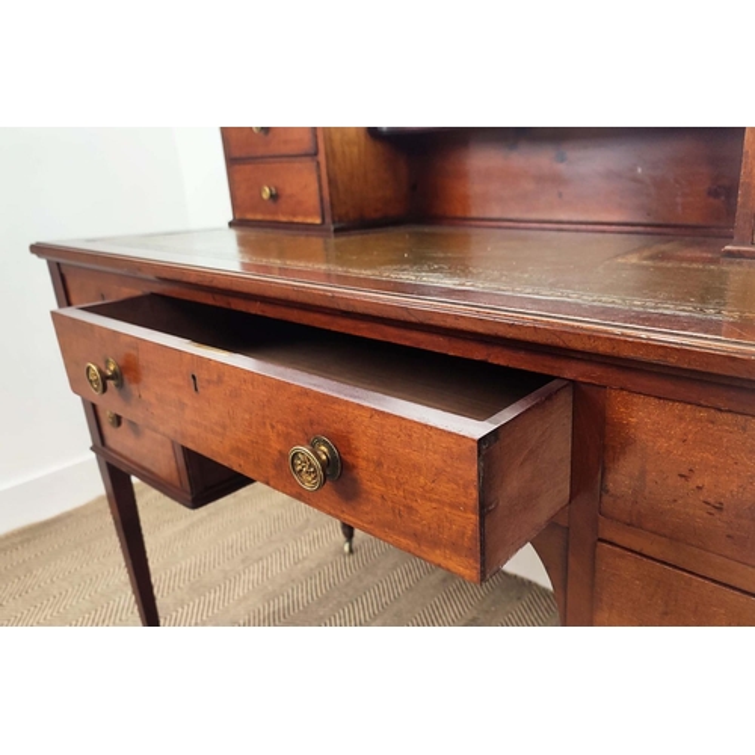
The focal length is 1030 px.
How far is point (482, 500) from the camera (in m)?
0.811
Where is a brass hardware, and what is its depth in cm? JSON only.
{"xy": [314, 464], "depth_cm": 89.1}
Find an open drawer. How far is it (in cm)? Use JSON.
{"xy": [338, 423], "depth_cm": 87.8}
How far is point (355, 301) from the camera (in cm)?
94.3
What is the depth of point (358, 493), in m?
0.890
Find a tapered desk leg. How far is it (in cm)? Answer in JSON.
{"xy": [130, 539], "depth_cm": 143.1}
